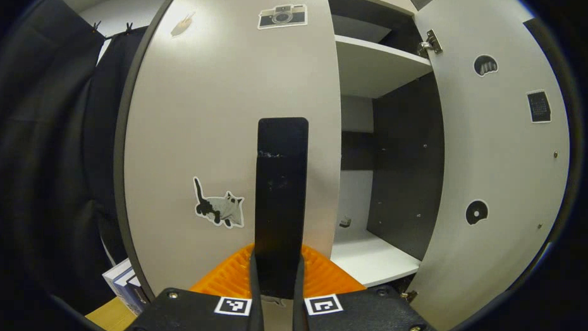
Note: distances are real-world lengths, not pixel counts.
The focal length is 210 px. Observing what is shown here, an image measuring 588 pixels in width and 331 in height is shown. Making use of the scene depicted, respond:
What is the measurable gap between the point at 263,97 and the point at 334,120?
6.0 cm

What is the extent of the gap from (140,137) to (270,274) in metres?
0.172

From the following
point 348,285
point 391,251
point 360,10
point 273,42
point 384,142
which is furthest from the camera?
point 384,142

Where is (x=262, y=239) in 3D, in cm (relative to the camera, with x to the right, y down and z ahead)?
(-1.8, 5.1, 11.4)

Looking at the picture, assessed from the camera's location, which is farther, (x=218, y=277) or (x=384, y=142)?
(x=384, y=142)

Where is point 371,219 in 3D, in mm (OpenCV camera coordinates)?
(231, 187, 555)

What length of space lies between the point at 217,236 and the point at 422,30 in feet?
1.654

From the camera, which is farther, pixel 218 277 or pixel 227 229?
pixel 227 229

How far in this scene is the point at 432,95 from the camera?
0.302 m

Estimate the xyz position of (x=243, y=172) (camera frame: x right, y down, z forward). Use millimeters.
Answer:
(-39, 7, 154)

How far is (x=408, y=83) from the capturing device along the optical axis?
1.186 ft

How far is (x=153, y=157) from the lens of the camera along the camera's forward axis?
15.0 cm

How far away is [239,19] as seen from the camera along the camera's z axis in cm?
15.1

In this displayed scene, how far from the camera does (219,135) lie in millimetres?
151

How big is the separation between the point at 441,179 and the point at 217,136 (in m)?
0.365

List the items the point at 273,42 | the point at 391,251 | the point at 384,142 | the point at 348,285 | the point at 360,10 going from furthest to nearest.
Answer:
the point at 384,142 → the point at 391,251 → the point at 360,10 → the point at 273,42 → the point at 348,285

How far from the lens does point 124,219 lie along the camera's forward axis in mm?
162

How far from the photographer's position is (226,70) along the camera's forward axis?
0.490ft

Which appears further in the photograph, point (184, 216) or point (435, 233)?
point (435, 233)

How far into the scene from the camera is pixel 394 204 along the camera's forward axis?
455 mm

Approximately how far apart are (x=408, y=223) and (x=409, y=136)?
0.219m

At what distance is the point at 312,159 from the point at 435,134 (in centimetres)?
30.8

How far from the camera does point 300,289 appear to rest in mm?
84
